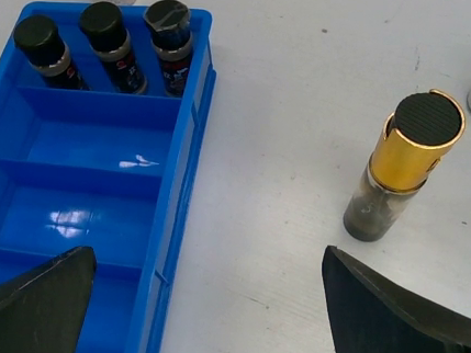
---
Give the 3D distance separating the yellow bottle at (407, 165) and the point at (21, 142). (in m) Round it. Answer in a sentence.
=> The distance separating the yellow bottle at (407, 165) and the point at (21, 142) is roughly 0.37 metres.
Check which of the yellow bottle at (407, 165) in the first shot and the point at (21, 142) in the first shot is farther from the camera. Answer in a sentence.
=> Between the yellow bottle at (407, 165) in the first shot and the point at (21, 142) in the first shot, the one lying at greater depth is the point at (21, 142) in the first shot.
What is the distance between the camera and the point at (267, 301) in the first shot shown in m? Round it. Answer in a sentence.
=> The point at (267, 301) in the first shot shown is at a depth of 0.38 metres.
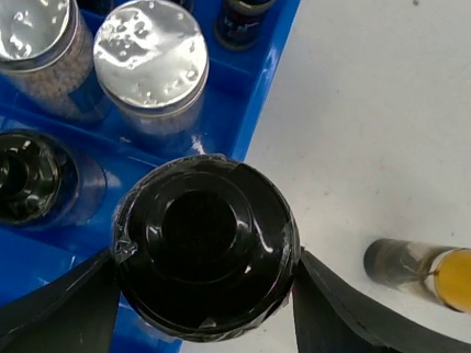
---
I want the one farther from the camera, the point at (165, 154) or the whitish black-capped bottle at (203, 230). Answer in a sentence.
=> Of the point at (165, 154) and the whitish black-capped bottle at (203, 230), the one sitting further away is the point at (165, 154).
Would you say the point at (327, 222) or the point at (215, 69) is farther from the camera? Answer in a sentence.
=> Out of the point at (327, 222) and the point at (215, 69), the one further from the camera is the point at (327, 222).
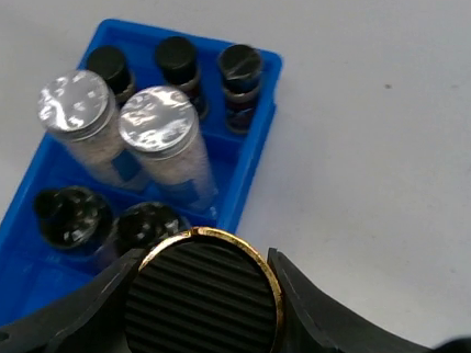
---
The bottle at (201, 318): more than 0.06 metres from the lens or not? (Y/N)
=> Y.
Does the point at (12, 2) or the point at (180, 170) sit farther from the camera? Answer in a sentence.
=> Of the point at (12, 2) and the point at (180, 170), the more remote from the camera is the point at (12, 2).
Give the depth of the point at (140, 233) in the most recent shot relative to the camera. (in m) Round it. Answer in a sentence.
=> The distance from the camera to the point at (140, 233) in the most recent shot is 0.32 metres.
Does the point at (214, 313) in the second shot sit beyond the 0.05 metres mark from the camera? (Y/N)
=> Y.
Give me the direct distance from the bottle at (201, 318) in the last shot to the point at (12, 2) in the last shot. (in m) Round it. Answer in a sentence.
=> From the bottle at (201, 318) in the last shot to the point at (12, 2) in the last shot it is 0.63 metres.
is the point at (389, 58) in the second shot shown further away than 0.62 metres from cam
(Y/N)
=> N.
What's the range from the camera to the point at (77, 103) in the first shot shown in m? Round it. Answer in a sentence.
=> The point at (77, 103) in the first shot shown appears at a camera distance of 0.44 metres.
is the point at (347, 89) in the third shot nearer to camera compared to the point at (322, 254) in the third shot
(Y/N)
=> N.
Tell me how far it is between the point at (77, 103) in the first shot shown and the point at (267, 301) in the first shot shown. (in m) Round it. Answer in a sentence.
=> Going straight from the point at (77, 103) in the first shot shown to the point at (267, 301) in the first shot shown covers 0.27 metres.
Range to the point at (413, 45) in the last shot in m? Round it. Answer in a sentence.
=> The depth of the point at (413, 45) in the last shot is 0.53 metres.
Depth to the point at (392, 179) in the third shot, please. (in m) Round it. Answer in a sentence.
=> Relative to the camera, the point at (392, 179) in the third shot sits at a depth of 0.46 metres.
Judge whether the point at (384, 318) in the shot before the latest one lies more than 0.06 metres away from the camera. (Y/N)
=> Y.
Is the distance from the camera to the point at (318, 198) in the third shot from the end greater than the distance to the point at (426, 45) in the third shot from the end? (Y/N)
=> N.
